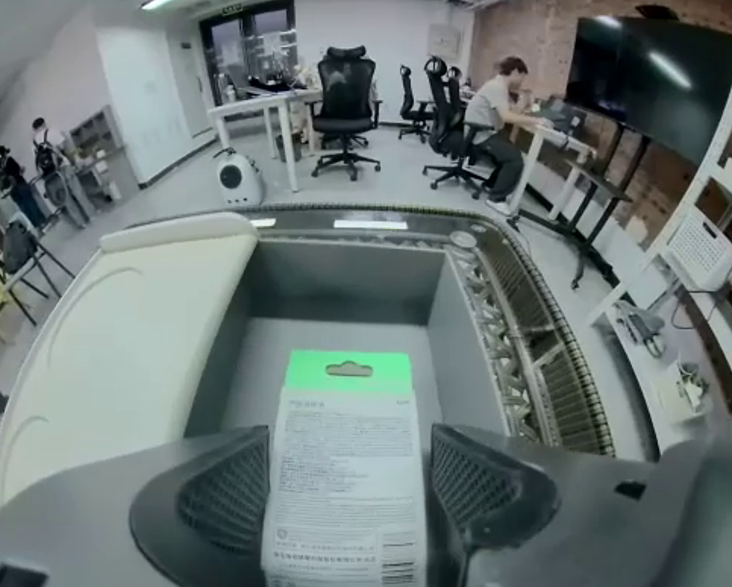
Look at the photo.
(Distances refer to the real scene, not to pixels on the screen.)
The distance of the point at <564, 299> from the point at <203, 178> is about 360 cm.
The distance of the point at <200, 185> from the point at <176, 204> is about 40 cm.
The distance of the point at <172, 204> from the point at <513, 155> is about 312 cm.
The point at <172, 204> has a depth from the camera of 185 cm.
